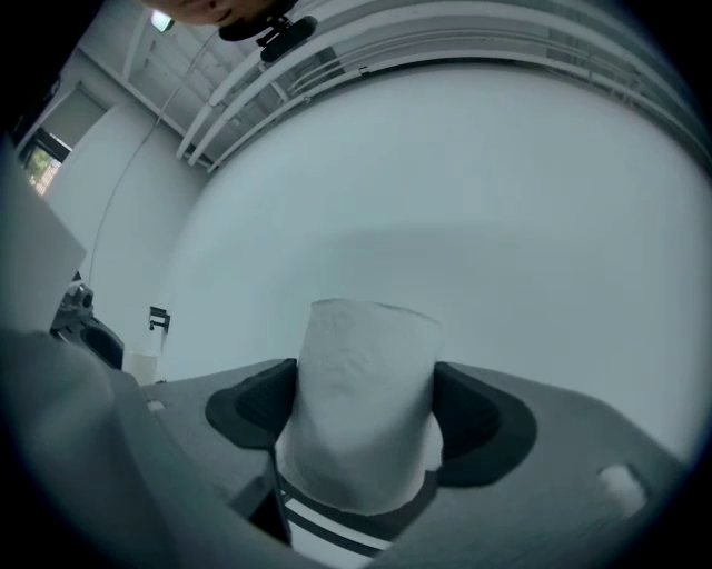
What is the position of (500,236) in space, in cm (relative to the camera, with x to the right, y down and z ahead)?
(18.0, -5.6, 17.2)

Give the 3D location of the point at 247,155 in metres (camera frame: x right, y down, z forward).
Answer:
(-0.737, -0.845, 0.852)

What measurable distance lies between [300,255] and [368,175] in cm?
19.7

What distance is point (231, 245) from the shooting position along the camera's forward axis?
1.358ft

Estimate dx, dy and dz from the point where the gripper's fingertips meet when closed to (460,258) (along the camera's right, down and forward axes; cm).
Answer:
(13.1, -8.0, 7.8)

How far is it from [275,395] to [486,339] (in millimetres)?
193

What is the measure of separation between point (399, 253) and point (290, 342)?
0.664 feet

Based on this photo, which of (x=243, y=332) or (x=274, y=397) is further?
(x=243, y=332)

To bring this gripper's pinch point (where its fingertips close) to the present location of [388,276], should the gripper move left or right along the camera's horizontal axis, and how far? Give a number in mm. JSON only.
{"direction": "right", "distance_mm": 47}

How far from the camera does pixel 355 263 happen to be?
23.5 centimetres

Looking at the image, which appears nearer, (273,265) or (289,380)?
(289,380)

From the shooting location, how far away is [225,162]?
121.7 centimetres

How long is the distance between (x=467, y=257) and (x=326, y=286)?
192 mm

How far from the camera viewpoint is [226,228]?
0.478m

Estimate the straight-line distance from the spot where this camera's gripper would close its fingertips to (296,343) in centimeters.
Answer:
15.3

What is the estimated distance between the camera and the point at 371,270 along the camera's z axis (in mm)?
223

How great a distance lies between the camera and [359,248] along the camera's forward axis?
24.1cm

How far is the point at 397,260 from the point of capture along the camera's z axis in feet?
0.701

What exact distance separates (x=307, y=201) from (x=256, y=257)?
0.165 m

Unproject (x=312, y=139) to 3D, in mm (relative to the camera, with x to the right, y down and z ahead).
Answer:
(-153, -478, 460)

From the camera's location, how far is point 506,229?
170mm

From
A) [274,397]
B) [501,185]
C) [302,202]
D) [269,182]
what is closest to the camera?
[274,397]

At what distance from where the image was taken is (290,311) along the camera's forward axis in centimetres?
25.2

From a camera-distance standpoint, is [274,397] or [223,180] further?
[223,180]

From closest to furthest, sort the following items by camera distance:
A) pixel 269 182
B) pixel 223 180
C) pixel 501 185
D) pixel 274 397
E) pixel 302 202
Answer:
pixel 274 397 → pixel 501 185 → pixel 302 202 → pixel 269 182 → pixel 223 180

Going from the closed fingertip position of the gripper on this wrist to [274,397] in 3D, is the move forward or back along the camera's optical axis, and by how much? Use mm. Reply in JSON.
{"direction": "back", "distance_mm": 45}

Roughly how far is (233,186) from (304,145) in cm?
48.0
